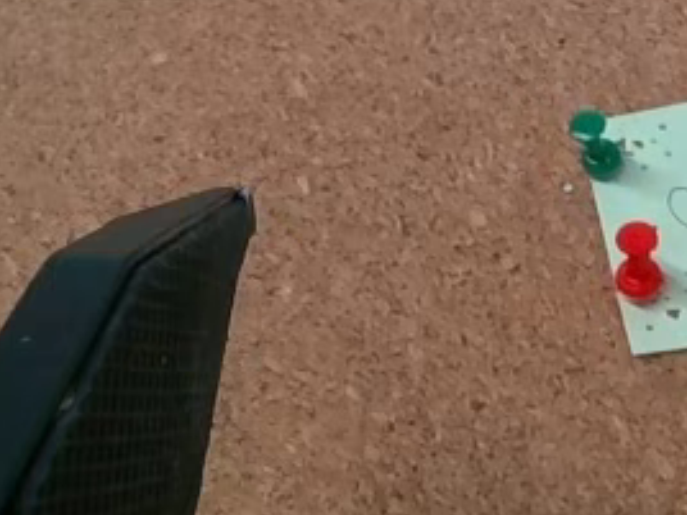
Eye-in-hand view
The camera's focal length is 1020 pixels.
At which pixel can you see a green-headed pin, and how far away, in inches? (588, 137), 6.6 inches
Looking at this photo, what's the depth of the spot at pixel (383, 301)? 7.0 inches
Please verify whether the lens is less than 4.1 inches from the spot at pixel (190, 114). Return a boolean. false
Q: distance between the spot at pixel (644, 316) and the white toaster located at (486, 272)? I don't see the white toaster anywhere in the frame.
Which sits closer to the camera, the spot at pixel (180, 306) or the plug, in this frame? I can't answer that: there isn't a plug in the photo.
